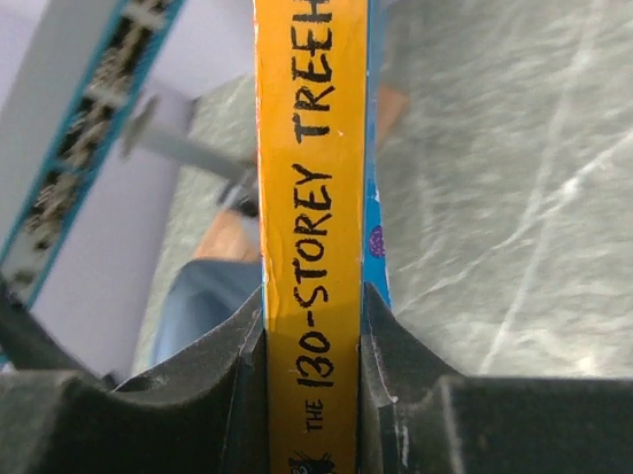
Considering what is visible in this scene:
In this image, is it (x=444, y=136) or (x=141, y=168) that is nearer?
(x=444, y=136)

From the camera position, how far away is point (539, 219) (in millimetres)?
410

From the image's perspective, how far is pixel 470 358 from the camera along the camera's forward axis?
42.4 centimetres

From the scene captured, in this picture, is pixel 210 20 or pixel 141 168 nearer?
pixel 210 20

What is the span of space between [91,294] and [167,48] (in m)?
0.46

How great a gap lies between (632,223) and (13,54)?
93.0 centimetres

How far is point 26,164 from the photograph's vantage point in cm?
43.0

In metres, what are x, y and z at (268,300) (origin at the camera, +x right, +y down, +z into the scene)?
(-0.010, 0.013, 0.101)

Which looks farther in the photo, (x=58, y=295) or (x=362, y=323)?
(x=58, y=295)

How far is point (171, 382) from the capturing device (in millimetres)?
75

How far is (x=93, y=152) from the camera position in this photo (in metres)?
0.41

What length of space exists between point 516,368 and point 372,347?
34.6cm

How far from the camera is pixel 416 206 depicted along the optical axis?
1.686 ft

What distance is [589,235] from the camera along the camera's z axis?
376 mm

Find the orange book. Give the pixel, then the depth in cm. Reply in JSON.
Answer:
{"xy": [316, 124], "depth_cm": 9.0}

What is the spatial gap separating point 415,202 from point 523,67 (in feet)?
0.54

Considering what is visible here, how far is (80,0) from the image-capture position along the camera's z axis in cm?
44.5

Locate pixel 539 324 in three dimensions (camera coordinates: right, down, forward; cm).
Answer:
(17.7, 6.9, 38.8)
